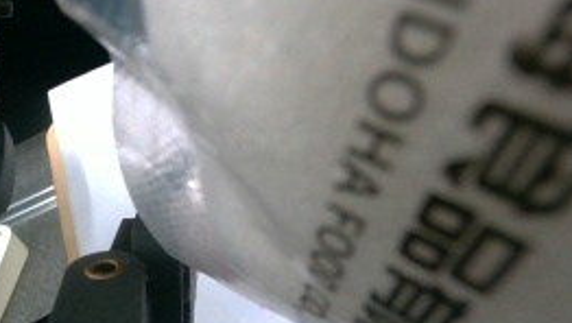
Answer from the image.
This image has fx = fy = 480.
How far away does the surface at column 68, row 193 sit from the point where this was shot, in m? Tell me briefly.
Measured from the camera, the surface at column 68, row 193 is 0.296 m away.

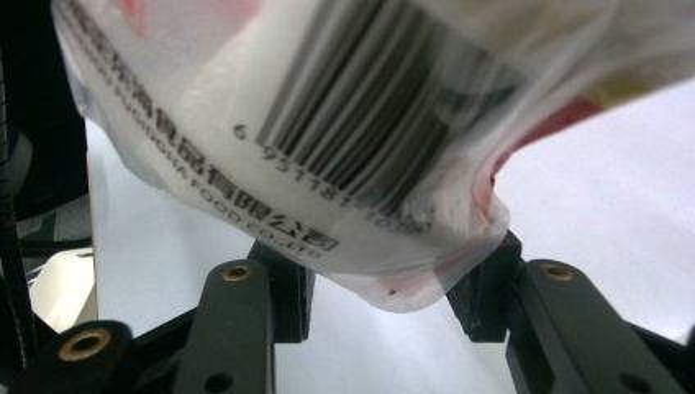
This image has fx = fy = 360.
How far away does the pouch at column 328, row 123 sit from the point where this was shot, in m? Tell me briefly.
Measured from the camera, the pouch at column 328, row 123 is 0.047 m away.

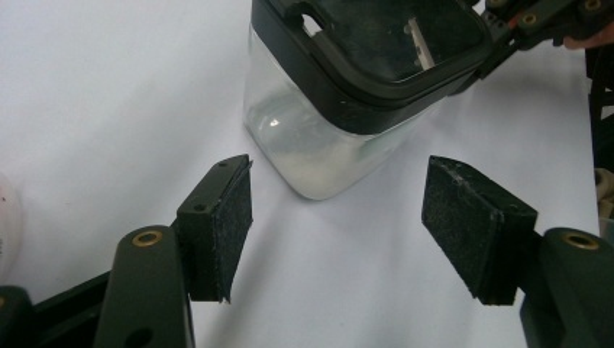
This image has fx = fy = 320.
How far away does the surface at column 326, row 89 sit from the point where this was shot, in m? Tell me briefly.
Measured from the camera, the surface at column 326, row 89 is 0.102 m away.

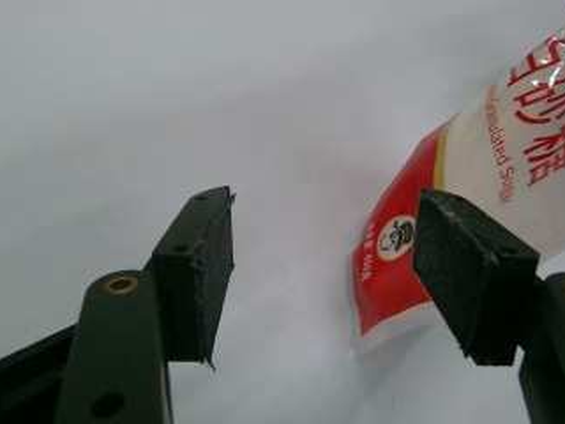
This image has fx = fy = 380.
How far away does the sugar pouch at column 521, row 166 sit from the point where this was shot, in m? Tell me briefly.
Measured from the camera, the sugar pouch at column 521, row 166 is 0.129 m away.

